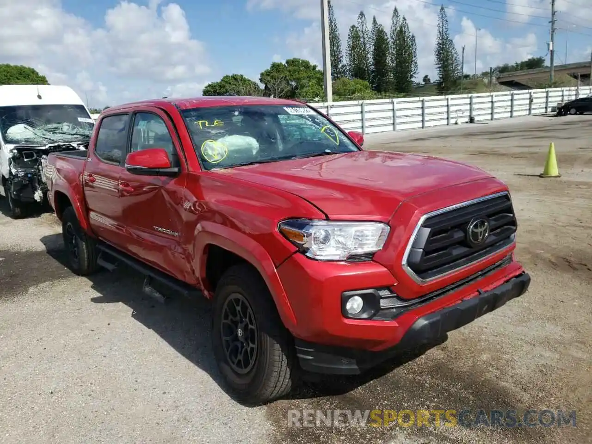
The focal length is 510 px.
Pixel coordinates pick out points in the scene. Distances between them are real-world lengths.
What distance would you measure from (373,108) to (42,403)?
28.5 metres

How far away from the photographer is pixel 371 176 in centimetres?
308

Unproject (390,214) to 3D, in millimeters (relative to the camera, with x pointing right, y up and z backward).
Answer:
(485, 39, -2617)

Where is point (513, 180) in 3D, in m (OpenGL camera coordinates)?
(4.61, 0.88, -10.74)

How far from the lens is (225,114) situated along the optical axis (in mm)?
3992

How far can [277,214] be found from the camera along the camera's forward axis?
2.73 meters

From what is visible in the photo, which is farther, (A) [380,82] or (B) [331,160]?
(A) [380,82]

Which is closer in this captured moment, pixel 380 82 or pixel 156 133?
pixel 156 133

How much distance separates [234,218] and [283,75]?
79.7m

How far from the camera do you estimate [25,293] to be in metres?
5.45

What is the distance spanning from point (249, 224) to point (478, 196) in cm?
134

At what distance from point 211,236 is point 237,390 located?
3.20 ft

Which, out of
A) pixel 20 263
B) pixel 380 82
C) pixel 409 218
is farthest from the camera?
pixel 380 82

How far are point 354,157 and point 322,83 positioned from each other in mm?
75098

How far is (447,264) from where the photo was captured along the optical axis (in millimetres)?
2803

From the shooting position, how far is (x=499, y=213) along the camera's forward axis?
3.16 meters

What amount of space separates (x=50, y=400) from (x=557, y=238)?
225 inches

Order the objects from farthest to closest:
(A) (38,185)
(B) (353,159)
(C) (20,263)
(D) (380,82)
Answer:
(D) (380,82) > (A) (38,185) > (C) (20,263) > (B) (353,159)

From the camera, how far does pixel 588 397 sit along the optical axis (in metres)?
3.02

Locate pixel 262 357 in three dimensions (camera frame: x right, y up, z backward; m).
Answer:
(-0.19, -0.78, -2.91)

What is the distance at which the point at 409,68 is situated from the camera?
7656 centimetres

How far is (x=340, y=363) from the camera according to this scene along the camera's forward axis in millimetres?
2664

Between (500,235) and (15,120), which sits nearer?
(500,235)
